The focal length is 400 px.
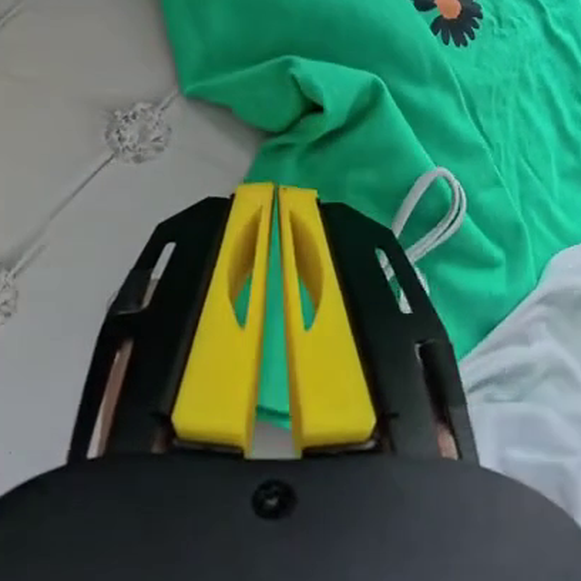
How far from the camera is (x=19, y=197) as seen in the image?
0.178m

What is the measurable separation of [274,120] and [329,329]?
0.156m

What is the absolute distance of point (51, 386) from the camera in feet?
0.610

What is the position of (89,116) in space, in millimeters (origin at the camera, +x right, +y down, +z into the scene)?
(-110, -89, 185)

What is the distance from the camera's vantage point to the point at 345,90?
0.182 meters

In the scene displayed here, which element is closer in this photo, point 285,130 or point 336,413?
point 336,413

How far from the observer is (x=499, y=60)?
246mm

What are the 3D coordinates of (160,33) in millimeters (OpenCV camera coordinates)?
(-77, -145, 191)

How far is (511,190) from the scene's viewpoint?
24.5 cm

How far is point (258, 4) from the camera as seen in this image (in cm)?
18.8

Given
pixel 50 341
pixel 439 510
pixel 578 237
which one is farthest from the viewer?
pixel 578 237

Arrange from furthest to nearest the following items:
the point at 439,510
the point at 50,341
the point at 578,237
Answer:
the point at 578,237 > the point at 50,341 > the point at 439,510

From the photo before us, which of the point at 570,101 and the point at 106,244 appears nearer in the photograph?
the point at 106,244

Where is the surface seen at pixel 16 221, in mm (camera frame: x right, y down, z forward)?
(-143, -29, 179)

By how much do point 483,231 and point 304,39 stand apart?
0.533ft

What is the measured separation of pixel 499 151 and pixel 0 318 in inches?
12.72

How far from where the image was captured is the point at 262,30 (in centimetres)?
19.4

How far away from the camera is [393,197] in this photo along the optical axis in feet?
0.690

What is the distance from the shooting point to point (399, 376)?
75 millimetres

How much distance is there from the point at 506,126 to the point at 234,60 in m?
0.197

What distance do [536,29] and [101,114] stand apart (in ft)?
1.151

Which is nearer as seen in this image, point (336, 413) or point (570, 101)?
point (336, 413)

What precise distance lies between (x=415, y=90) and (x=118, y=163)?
179 mm
